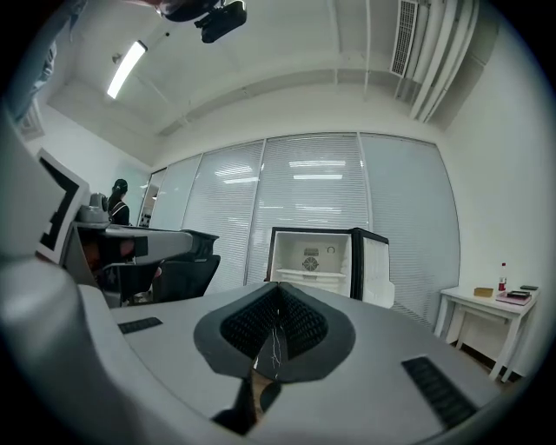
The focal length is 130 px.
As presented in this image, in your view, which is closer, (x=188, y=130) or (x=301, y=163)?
(x=301, y=163)

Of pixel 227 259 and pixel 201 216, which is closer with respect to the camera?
pixel 227 259

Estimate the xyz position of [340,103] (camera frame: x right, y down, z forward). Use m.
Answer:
(0.841, -1.578, 1.330)

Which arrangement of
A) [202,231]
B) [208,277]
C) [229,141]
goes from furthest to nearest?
1. [229,141]
2. [202,231]
3. [208,277]

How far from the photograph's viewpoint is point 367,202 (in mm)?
1062

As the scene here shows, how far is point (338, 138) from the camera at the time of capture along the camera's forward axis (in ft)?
4.16

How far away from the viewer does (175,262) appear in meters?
0.59

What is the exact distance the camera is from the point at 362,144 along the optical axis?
117.1 cm

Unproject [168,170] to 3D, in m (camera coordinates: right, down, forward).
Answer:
(-2.227, -1.017, 2.131)

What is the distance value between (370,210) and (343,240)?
64.8 centimetres

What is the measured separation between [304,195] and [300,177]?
0.658ft

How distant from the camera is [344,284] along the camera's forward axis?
2.004ft

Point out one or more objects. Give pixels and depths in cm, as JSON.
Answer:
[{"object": "fridge", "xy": [314, 255], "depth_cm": 81.8}]

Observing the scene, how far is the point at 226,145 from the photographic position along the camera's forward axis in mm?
1710

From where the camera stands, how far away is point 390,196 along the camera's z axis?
1.00 m

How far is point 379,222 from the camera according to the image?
99.9cm

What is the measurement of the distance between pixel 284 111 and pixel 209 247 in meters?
1.94

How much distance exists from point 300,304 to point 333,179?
4.306 ft
